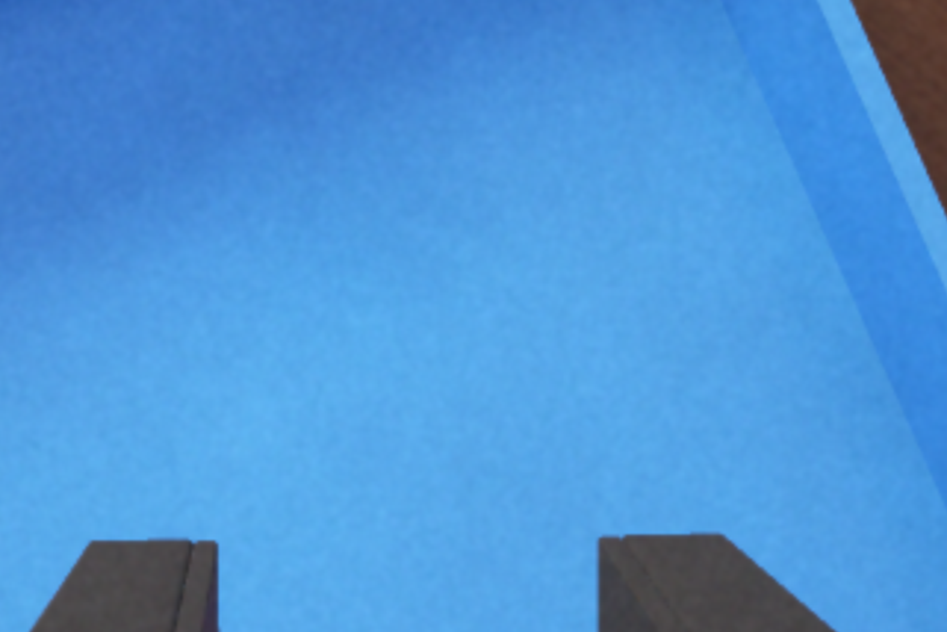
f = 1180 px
how far should the hand go to the side and up or down to be in front of the tray near 287,240
Give it in cm. Format: JSON Use signs: + is right and up. -> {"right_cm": -1.2, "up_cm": 1.2}
Quick sanity check: is the spot at pixel 845,341 closer than 9 cm to the end effector tips? Format: JSON -> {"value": false}
How far ahead of the fingertips is the tray near 287,240, measured along the gripper's pointing direction? Give it in cm. Format: JSON -> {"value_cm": 15.9}
